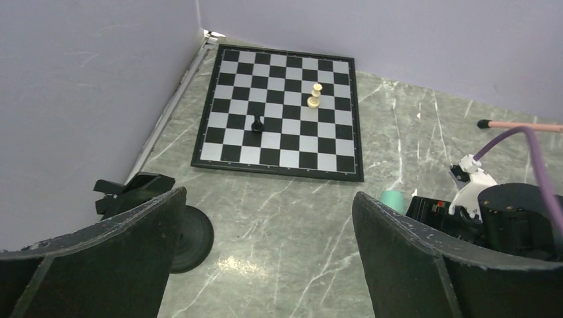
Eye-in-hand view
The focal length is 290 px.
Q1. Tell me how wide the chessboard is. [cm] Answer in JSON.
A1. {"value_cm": 31.5}

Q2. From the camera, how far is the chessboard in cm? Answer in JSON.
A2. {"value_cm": 55.0}

